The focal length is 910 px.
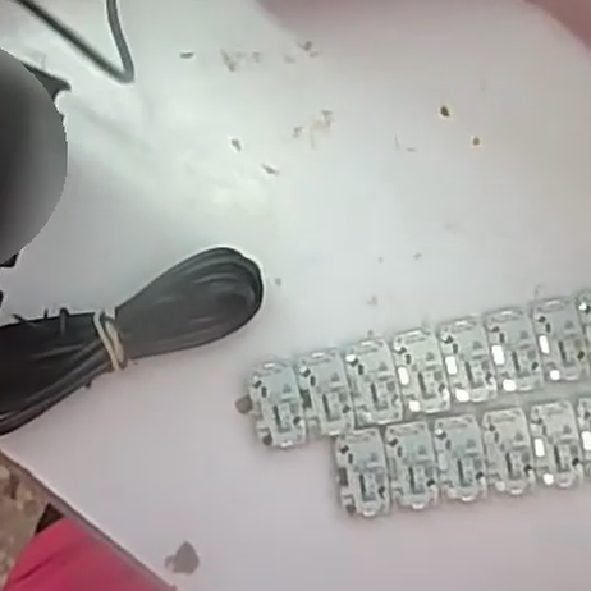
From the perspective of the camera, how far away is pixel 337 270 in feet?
1.14

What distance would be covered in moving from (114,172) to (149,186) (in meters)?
0.01

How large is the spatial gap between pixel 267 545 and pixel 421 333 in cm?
9.4

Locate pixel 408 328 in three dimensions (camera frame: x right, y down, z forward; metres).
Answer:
(0.043, 0.011, 0.348)

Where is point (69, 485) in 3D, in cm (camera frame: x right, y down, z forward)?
(-8.1, 6.7, 33.9)

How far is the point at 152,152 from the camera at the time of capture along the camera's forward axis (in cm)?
33.8

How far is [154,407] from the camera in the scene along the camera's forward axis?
34.1 centimetres

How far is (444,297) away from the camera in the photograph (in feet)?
1.15

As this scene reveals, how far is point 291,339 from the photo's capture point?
34.4 cm

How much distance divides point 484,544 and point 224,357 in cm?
11.6

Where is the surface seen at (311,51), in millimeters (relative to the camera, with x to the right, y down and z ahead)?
(6, -95, 344)

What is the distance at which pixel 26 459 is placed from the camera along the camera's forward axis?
1.101 feet

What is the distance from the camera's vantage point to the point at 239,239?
1.128 feet

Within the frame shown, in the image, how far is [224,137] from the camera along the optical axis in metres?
0.34

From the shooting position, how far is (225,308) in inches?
12.47

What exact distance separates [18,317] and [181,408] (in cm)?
6.8

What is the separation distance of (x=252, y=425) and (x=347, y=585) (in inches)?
2.59

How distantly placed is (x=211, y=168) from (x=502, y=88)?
11.7cm
